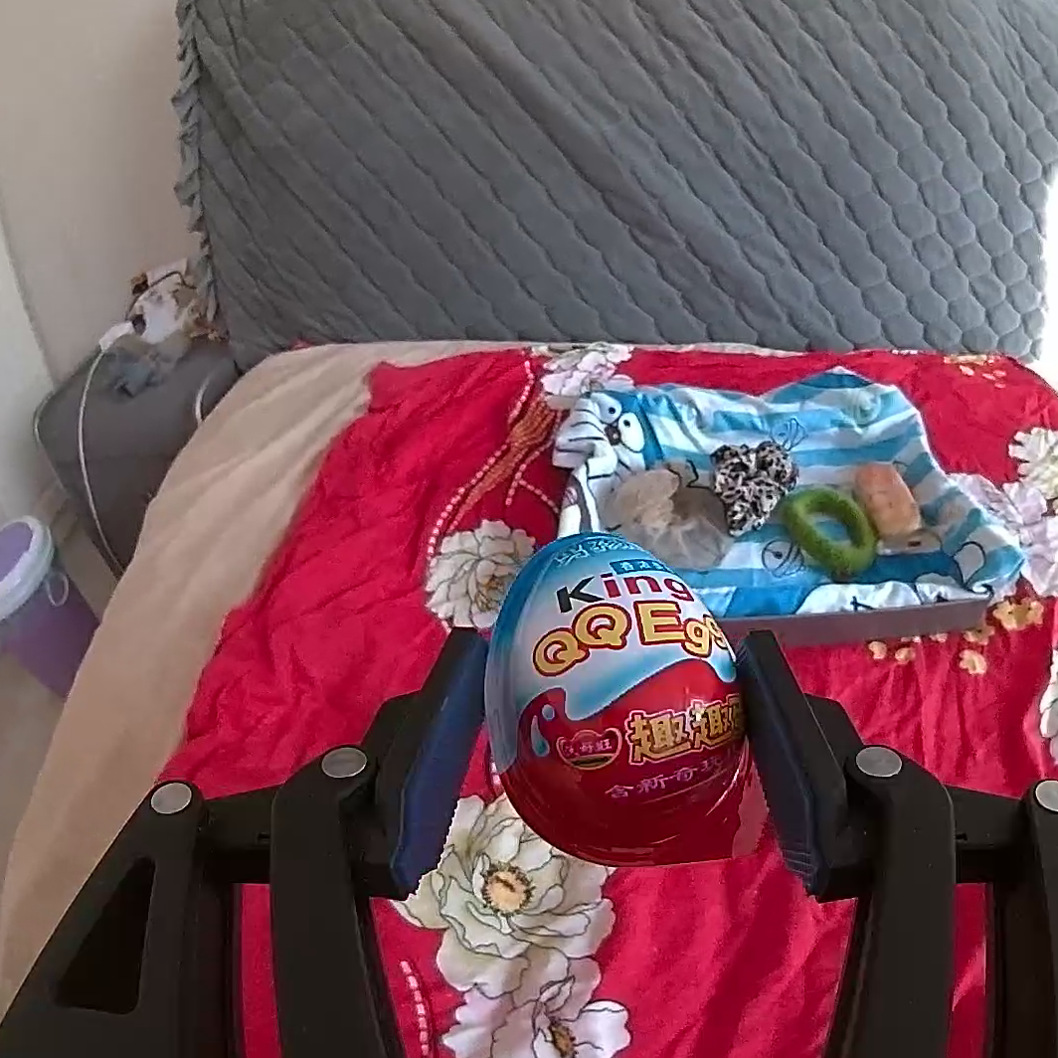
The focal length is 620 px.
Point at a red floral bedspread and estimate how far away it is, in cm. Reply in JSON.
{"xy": [310, 648], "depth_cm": 37.4}
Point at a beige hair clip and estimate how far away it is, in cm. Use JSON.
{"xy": [668, 499], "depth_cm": 45.6}
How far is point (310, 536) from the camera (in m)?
0.443
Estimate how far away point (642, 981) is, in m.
0.237
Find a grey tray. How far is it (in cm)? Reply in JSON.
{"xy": [877, 623], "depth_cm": 39.1}
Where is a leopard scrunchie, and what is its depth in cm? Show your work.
Position in the image: (753, 474)
Edge pixels: (739, 444), (769, 516)
Size in pixels = sqrt((769 - 739)^2 + (516 - 444)^2) = 78 px
Physical size ≈ 6.2 cm
Depth = focal length * physical size / size in pixels = 620 * 6.2 / 78 = 49.3 cm
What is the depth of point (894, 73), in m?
0.574
